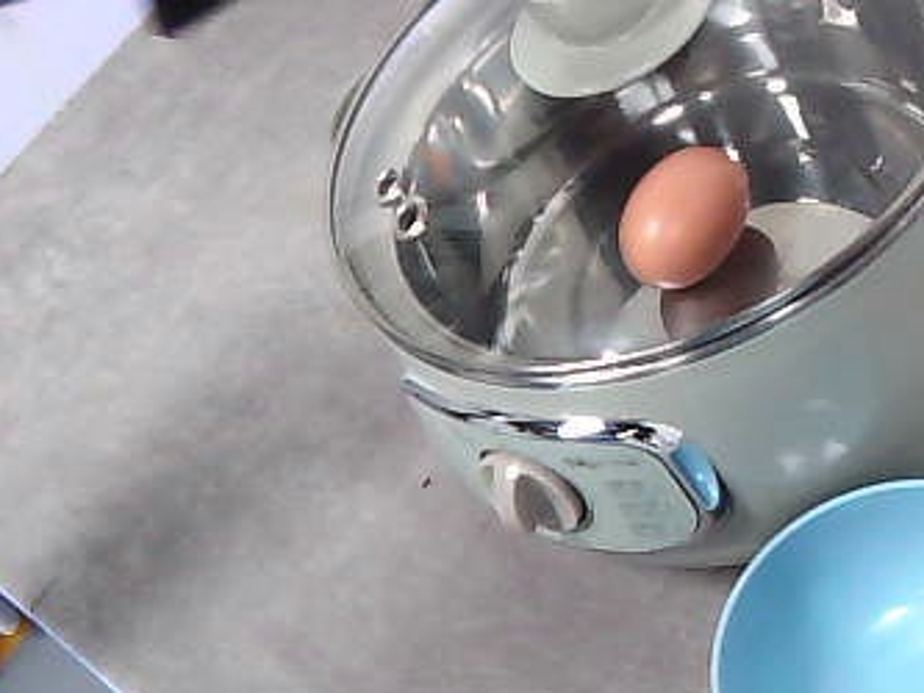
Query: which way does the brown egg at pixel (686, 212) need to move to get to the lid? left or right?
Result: Right.
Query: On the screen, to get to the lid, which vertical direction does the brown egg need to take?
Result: Up.
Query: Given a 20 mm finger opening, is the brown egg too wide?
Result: Yes.
